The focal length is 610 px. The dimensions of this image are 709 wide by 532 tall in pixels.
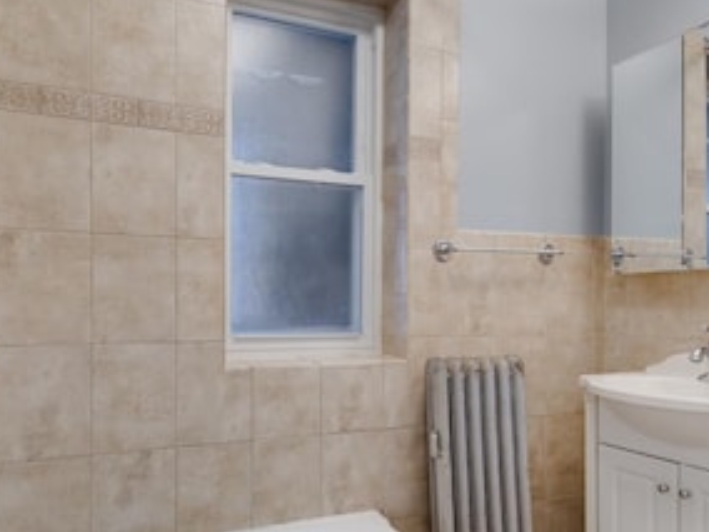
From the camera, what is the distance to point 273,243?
2.03 meters

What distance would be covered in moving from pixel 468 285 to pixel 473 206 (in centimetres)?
29

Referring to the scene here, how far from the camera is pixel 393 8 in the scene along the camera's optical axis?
2.23 metres

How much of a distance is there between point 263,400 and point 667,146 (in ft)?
5.31

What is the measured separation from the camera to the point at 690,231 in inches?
85.3

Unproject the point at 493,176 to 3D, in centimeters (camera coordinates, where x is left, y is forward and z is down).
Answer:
(-47, 231, -29)

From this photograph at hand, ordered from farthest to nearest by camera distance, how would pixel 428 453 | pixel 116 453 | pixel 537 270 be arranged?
pixel 537 270, pixel 428 453, pixel 116 453

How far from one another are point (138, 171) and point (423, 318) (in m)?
1.01

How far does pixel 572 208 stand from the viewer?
2472 mm

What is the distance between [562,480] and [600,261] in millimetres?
856

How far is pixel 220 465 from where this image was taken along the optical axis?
5.38 feet

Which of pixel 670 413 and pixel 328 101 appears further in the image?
pixel 328 101

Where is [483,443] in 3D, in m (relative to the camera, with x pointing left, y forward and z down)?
(-0.41, 2.00, 0.60)

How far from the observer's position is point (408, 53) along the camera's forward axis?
83.6 inches

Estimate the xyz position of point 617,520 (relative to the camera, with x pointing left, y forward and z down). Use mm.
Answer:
(-818, 1931, 821)

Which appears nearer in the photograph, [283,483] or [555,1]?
[283,483]

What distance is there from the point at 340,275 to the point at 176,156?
731mm

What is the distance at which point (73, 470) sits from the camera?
4.76 ft

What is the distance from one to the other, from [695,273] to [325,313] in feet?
4.11

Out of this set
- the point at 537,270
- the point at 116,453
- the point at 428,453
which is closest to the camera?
the point at 116,453

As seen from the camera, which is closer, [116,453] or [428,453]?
[116,453]

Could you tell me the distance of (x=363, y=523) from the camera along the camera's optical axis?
5.59 feet

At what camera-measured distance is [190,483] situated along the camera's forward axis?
5.22 feet
